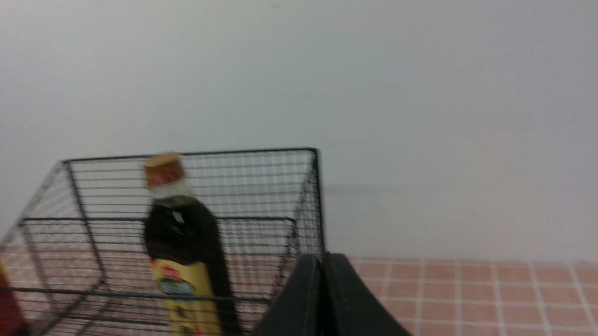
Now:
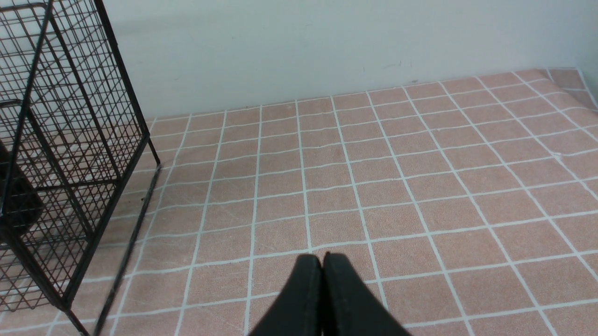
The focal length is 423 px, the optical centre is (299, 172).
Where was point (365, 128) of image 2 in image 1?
[526, 312]
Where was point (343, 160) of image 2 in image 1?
out of view
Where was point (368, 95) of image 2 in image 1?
[532, 271]
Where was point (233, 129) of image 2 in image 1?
[396, 283]
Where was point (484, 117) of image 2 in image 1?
out of view
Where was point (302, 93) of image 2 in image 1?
[463, 255]
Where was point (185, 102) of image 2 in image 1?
[355, 247]
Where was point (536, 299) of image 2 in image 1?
out of view
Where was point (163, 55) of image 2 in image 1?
[344, 210]
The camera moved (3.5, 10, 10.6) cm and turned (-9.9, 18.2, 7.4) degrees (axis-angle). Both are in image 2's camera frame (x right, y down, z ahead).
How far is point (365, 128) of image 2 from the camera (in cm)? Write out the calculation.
Match in image 1: (526, 312)
Lens distortion: small
With the camera's turn undone = (526, 312) rotated by (9.9, -18.2, -7.4) degrees = (378, 206)
Disparity in y = 206 - 128 = 78 px
Pixels from centre = 206 - 172 = 34 px
Depth = (focal length * move down - pixels from centre * move ahead) / disparity = (423 * 10 - 34 * 10.6) / 78 = (4230 - 360.4) / 78 = 3869.6 / 78 = 49.6 cm
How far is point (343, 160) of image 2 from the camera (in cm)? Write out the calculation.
Match in image 1: out of view, so can't triangulate
Depth: about 44.9 cm
